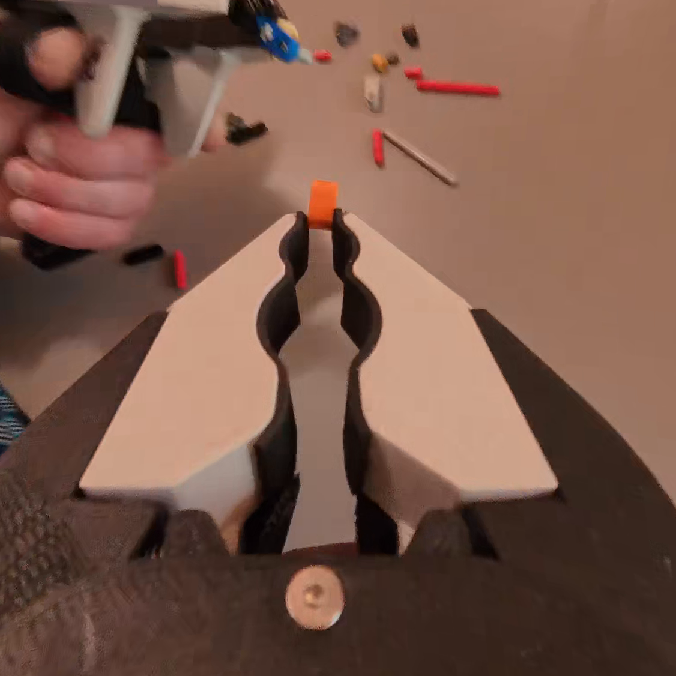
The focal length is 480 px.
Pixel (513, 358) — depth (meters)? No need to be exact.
0.09 m
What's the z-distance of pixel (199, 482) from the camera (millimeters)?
68 mm
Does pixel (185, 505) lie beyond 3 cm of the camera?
yes
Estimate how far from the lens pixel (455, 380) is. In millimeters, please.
82 mm
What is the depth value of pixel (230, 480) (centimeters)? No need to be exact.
7 cm
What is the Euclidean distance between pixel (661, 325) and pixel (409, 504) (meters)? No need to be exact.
0.18 m
